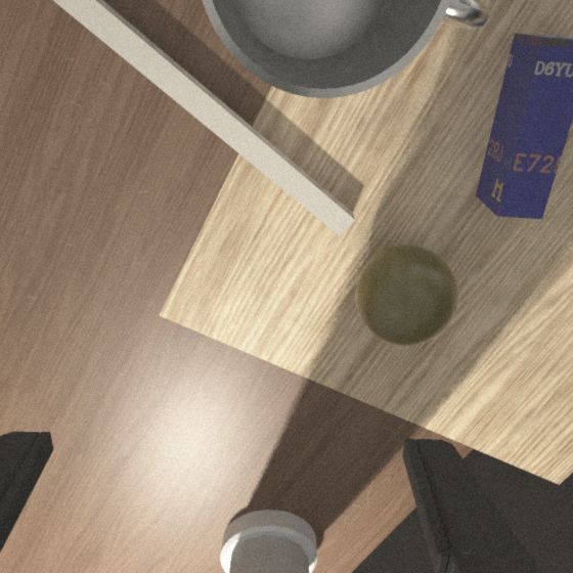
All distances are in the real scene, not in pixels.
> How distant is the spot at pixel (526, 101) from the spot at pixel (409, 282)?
119 millimetres
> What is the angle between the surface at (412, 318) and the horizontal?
7 degrees
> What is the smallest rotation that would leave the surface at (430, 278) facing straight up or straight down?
49 degrees
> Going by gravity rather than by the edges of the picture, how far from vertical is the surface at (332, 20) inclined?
90 degrees
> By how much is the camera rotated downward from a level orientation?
62 degrees
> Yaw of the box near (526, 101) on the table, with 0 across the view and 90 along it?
86 degrees
